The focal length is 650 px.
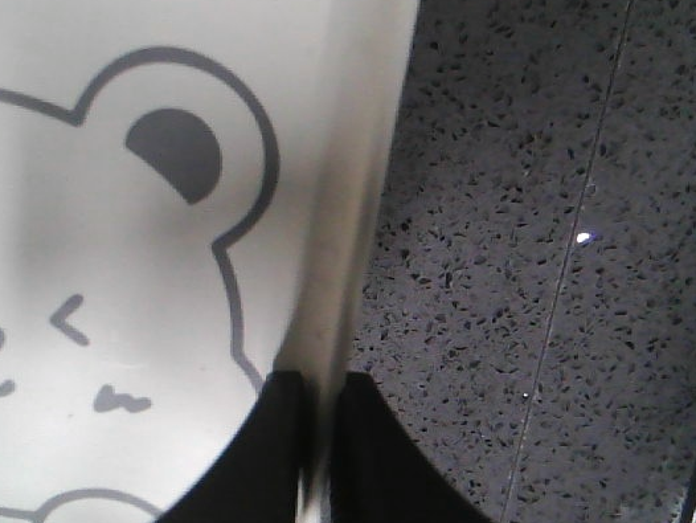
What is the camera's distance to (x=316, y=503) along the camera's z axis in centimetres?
12.1

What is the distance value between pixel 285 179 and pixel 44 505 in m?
0.087

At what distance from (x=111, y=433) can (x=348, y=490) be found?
6.9 centimetres

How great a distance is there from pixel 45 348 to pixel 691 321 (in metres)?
0.180

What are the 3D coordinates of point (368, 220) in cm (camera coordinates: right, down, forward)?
(0.4, -0.8, 13.2)

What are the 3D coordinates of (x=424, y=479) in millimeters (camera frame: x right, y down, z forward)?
(9, 27, 82)

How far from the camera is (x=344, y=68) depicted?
119 millimetres

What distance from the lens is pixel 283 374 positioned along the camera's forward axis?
0.114 metres

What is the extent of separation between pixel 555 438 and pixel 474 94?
0.357ft

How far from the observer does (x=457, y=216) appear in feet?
0.633

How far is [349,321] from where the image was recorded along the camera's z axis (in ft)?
0.435

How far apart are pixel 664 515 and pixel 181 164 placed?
0.189m

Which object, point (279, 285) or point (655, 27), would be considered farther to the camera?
point (655, 27)

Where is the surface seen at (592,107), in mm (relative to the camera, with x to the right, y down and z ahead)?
(65, -41, 178)

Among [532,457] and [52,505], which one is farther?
[532,457]

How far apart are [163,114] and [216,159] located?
0.48 inches

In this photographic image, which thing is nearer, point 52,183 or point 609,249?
point 52,183

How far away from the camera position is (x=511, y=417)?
0.207 m

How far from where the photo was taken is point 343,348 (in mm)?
129

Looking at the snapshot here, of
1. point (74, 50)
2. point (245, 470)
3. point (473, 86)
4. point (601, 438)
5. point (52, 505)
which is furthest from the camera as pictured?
point (601, 438)

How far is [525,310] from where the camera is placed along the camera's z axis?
7.93 inches

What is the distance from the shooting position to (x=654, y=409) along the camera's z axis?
0.684 feet

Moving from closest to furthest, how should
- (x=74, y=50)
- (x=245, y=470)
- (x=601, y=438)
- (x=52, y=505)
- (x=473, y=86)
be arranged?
(x=245, y=470) < (x=74, y=50) < (x=52, y=505) < (x=473, y=86) < (x=601, y=438)
